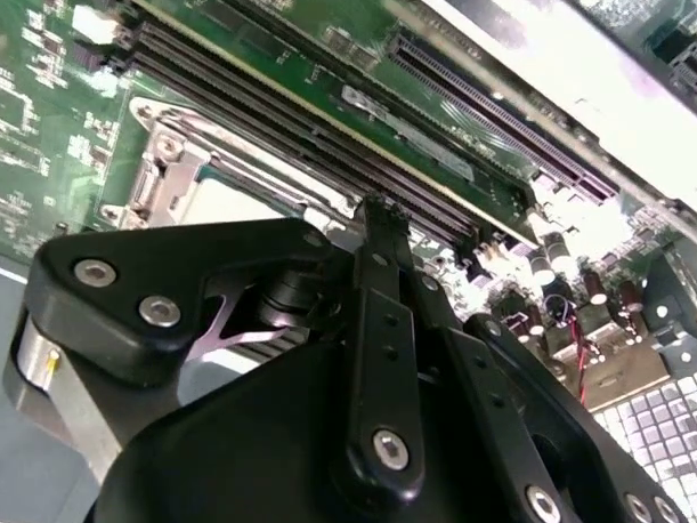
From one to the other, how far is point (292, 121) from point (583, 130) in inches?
3.75

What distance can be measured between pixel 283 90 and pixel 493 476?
94 mm

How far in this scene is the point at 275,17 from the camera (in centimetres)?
13.0

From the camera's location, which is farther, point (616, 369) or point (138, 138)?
point (616, 369)

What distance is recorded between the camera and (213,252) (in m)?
0.09

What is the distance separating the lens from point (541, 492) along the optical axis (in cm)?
6.6

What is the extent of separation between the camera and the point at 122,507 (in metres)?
0.05

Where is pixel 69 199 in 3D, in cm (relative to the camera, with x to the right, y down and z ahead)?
(-11.8, -2.6, 18.7)

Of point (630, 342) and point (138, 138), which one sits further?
point (630, 342)

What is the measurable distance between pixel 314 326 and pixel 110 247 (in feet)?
0.16

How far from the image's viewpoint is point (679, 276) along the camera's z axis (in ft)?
0.54

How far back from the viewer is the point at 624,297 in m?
0.18

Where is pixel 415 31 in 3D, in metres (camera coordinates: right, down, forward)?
(0.019, -0.065, 0.127)

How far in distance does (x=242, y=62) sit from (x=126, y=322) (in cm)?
7.1

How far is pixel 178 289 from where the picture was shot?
77 millimetres

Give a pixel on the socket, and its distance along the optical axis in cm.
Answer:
(169,173), 16.4 cm

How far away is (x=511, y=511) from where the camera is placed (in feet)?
0.20

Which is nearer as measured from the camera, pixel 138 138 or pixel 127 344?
pixel 127 344
